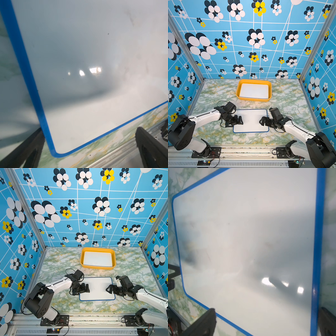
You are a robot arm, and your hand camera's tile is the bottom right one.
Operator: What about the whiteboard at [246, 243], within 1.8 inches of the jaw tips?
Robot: No
